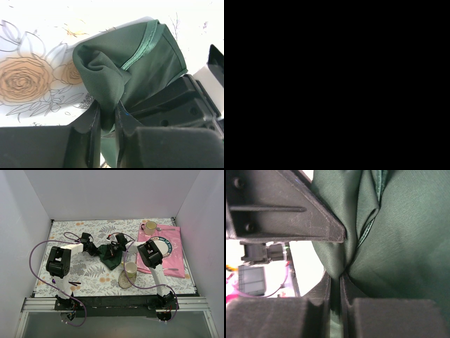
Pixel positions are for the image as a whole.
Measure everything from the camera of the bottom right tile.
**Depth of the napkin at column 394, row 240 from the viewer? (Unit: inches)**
Approximately 3.5 inches.

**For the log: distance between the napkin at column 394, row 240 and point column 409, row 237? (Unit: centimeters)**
Straight line: 1.0 centimeters.

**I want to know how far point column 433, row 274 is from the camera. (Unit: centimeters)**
Around 7.0 centimeters.

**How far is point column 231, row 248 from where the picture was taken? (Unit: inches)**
It's about 15.1 inches away.

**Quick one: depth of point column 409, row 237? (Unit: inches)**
3.1 inches.

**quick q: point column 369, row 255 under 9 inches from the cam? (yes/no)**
Yes.

